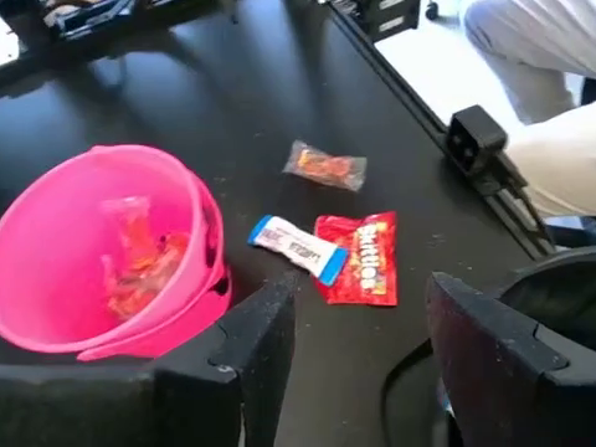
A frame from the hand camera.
How far off is pixel 196,47 from whoever took this picture? (Unit: centimetres) The camera is 53.4 cm from pixel 196,47.
How far off is pixel 397,286 from whoever took this picture? (Unit: centimetres) The camera is 33.2 cm from pixel 397,286.
How far off is pixel 556,360 from whoever took this picture? (Unit: centimetres) The camera is 5.9 cm from pixel 556,360.
How far off is pixel 81,82 from whoever took this picture? (Unit: centimetres) The camera is 53.6 cm from pixel 81,82.
How far off is pixel 316,374 from whoever took this picture? (Unit: centimetres) The camera is 30.8 cm from pixel 316,374.
How far off is pixel 143,176 from whoever took this picture? (Unit: centimetres) The camera is 31.6 cm from pixel 143,176.
What is the distance between pixel 556,360 and pixel 81,82, measured point to point? (Unit: centimetres) I'd say 61.0 cm.
What depth would a depth sensor at the camera report for pixel 563,60? (Unit: centimetres) It's 71.7 cm away.
